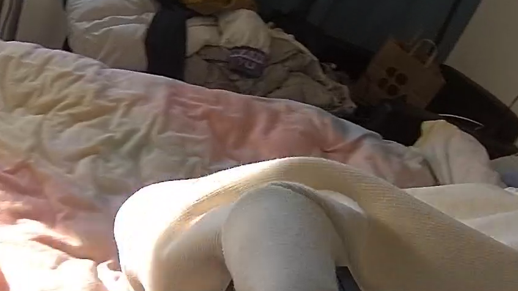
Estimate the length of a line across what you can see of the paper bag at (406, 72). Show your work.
True size: about 30.8 cm
Opposite edges: (366, 69), (442, 75)
Size in pixels = sqrt((442 - 366)^2 + (75 - 69)^2) = 76 px
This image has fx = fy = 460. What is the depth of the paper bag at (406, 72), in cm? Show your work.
Distance = focal length * true size / size in pixels = 460 * 30.8 / 76 = 186.4 cm
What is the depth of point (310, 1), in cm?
176.5
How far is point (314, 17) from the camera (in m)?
1.792
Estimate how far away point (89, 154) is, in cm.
52.4
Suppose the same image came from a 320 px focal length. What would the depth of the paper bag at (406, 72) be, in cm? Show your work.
Distance = focal length * true size / size in pixels = 320 * 30.8 / 76 = 129.7 cm
